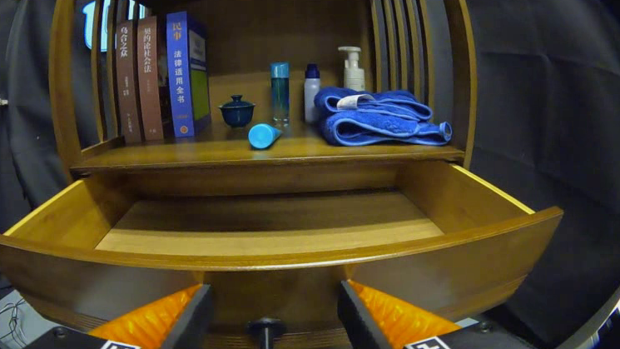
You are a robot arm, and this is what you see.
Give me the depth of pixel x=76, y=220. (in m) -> 0.236 metres.
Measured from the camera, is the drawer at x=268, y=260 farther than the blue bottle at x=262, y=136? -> No.
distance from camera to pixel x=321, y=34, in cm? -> 56.2 centimetres.
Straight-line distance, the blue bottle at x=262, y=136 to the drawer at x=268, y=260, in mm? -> 223 millimetres.
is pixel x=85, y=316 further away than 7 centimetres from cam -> Yes.
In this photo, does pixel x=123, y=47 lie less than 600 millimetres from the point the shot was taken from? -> Yes.
